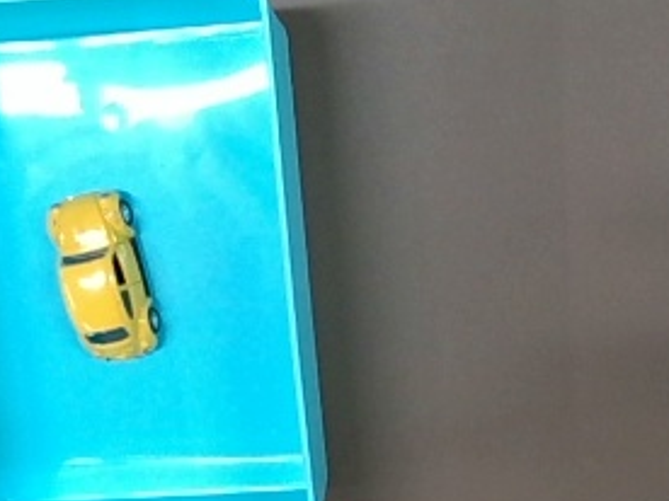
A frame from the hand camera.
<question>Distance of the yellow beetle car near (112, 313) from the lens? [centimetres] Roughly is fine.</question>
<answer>Approx. 57 centimetres</answer>
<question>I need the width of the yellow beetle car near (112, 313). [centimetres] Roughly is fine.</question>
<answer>Approx. 5 centimetres</answer>
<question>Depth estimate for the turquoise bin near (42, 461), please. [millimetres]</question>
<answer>Approx. 625 millimetres</answer>
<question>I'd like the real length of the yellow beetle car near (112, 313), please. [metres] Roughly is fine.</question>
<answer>Approx. 0.11 metres</answer>
